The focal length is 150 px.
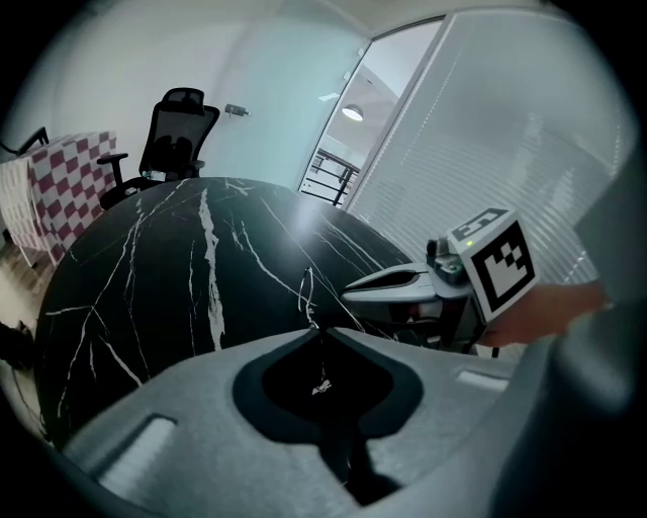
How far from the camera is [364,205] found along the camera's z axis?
0.787 metres

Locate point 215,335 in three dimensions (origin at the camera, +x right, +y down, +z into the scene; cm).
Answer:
(-9.9, 7.4, 11.5)

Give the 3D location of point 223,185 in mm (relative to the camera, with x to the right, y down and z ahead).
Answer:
(-274, -196, 359)

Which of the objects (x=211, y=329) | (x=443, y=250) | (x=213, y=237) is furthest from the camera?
(x=213, y=237)

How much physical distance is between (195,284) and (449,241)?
0.281 m

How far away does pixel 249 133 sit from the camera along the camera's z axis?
1081 mm

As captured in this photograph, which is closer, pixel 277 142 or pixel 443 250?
pixel 443 250

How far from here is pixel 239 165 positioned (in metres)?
1.228

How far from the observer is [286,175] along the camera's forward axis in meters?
1.502

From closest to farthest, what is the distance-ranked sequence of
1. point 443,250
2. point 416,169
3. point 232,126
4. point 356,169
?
1. point 443,250
2. point 416,169
3. point 232,126
4. point 356,169

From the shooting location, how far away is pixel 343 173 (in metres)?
2.110

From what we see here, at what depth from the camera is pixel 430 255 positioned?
0.514 ft

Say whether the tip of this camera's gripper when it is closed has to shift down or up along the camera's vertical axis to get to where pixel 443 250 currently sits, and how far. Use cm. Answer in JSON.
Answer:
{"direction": "up", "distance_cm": 5.9}

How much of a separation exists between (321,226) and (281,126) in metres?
1.414

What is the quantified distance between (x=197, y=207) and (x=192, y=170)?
684mm

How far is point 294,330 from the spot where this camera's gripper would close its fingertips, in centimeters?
6.7

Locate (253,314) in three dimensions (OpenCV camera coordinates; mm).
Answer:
(-75, 63, 150)

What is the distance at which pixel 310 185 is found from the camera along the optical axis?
207.7cm

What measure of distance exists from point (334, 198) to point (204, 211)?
7.548 feet

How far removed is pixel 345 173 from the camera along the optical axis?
6.903 feet

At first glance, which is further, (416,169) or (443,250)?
(416,169)

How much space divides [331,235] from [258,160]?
1409 millimetres

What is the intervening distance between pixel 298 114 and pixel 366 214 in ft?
4.168

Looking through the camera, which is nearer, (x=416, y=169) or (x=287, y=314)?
(x=287, y=314)

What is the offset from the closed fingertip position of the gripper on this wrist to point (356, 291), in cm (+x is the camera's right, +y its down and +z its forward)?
(2.9, -1.4, 5.4)

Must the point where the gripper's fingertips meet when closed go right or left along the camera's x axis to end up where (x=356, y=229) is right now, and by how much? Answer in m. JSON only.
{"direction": "right", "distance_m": 0.108}

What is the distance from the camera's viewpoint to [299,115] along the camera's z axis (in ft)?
3.750
